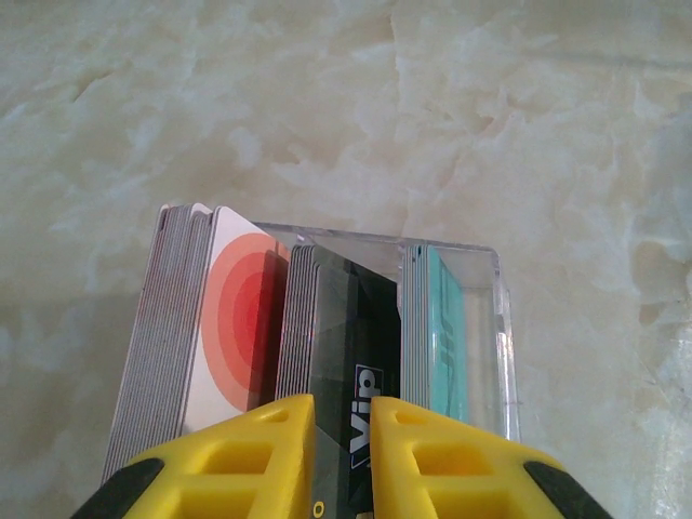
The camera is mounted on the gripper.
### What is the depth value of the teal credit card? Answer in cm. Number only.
14.7

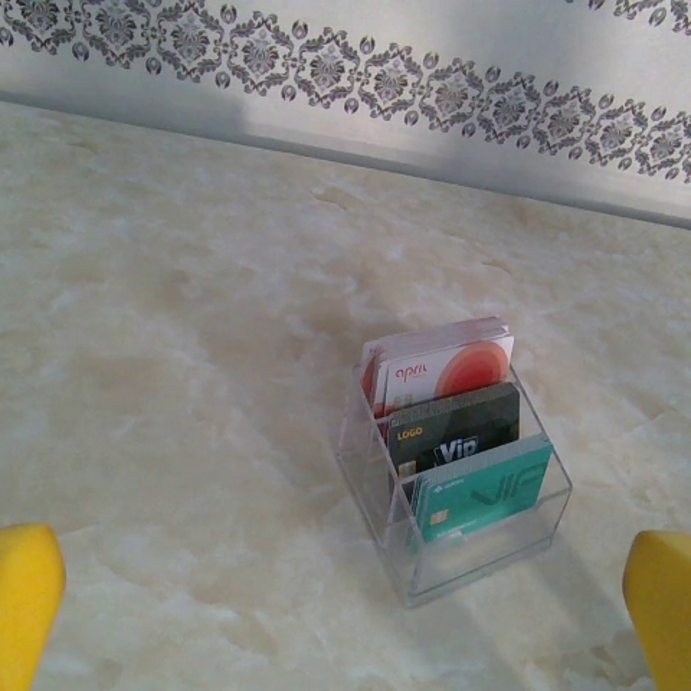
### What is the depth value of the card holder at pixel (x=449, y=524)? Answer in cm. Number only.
30.7

